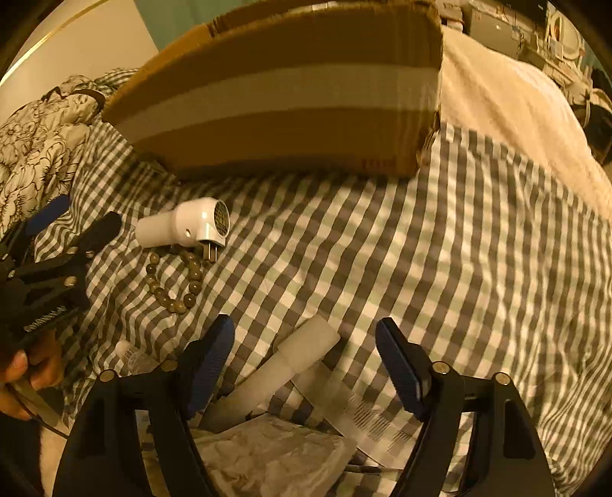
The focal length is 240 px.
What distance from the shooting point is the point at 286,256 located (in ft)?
0.563

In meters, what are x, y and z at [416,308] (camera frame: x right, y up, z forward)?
(0.071, -0.033, 0.137)

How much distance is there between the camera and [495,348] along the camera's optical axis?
0.109 meters

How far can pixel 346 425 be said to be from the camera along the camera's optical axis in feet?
0.392

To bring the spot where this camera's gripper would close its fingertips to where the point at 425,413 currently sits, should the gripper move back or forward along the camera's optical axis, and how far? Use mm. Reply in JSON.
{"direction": "back", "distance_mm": 74}

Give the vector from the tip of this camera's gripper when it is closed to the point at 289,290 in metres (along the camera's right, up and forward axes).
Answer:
(-0.012, 0.013, 0.031)

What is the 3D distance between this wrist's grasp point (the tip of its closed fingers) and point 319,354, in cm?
2.5

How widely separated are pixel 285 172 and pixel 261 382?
6.62 inches

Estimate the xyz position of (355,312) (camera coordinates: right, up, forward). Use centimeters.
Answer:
(3.2, -3.6, 14.6)

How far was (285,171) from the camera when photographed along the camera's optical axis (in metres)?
0.199

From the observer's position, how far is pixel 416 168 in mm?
161

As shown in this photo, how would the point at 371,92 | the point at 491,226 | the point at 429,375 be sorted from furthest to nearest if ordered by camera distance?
the point at 491,226, the point at 371,92, the point at 429,375

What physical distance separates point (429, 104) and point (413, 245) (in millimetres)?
95

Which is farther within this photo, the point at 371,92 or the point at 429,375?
the point at 371,92

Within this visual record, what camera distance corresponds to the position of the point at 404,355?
0.252 feet

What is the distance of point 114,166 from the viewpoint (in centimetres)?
22.8

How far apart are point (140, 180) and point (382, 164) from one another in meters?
0.290

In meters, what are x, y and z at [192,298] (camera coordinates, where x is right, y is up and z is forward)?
(-0.093, -0.034, 0.177)

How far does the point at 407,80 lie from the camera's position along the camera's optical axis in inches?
3.49

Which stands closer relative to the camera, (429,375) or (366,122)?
(429,375)

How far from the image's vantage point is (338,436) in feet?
0.361

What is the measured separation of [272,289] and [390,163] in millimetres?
127

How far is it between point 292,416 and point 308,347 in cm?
5.1

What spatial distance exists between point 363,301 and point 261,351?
0.249 ft

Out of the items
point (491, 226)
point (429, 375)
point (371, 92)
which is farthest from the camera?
point (491, 226)

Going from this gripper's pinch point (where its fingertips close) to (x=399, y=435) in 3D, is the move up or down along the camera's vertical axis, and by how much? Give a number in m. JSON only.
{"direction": "down", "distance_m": 0.077}

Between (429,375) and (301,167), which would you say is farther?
(301,167)
